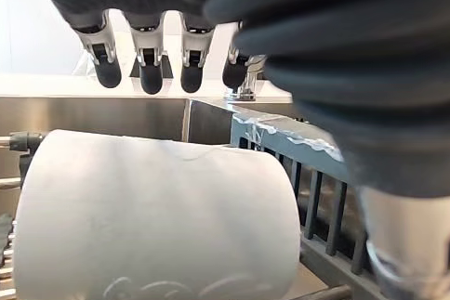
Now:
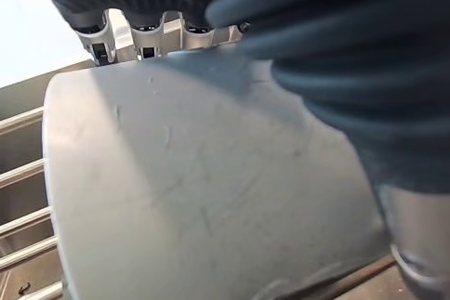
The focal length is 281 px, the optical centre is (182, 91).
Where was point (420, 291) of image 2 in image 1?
on the gripper
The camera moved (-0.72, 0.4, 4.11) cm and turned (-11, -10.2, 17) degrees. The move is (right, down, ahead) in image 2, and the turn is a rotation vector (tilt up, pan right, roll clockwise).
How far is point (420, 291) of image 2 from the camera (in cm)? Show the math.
Match in image 1: it moves with the camera, so can't triangulate
Depth by eye ≈ 7.3 cm
